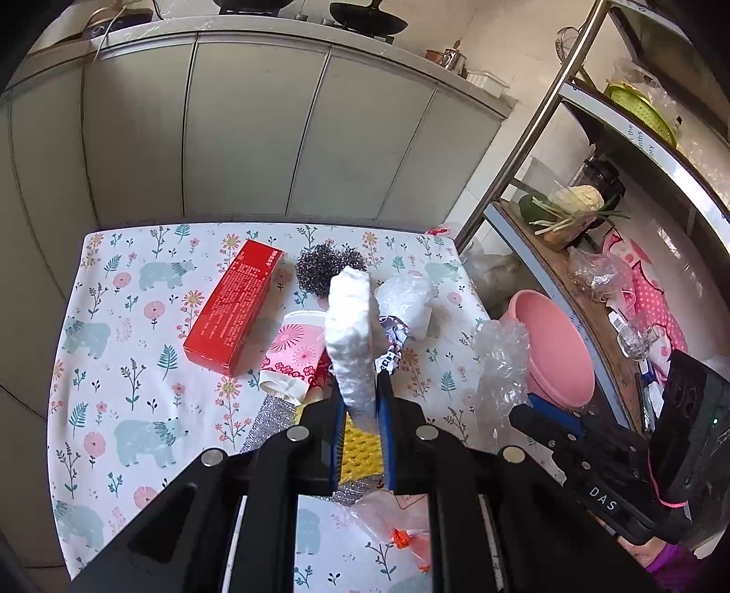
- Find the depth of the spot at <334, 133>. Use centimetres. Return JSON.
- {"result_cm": 81}
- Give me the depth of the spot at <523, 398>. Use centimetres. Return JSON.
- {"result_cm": 18}
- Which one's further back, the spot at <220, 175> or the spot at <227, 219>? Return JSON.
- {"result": "spot at <227, 219>"}
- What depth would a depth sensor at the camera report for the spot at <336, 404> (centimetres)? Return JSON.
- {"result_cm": 9}
